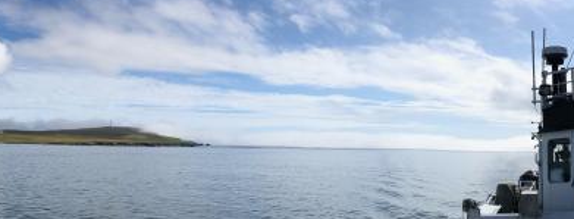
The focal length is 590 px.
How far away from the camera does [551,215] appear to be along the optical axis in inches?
437

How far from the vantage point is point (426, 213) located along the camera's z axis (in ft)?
132

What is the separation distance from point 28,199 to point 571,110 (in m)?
36.9

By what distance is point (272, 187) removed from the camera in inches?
2324

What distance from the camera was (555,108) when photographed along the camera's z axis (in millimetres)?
13217

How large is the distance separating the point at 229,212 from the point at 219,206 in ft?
10.6

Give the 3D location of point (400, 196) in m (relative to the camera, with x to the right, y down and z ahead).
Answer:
(9.84, 7.56, 51.52)

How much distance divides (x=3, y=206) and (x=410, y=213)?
2582 cm

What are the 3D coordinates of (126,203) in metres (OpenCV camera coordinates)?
(-10.79, 6.37, 39.97)

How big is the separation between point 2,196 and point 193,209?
14.3m

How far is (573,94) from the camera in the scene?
12.8 meters

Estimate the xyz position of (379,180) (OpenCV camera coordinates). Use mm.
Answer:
(11175, 8548, 71486)

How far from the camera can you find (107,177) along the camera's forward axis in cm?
6564

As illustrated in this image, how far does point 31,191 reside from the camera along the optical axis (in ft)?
149

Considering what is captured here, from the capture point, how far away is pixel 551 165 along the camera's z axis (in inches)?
525

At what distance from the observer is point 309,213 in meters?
38.0
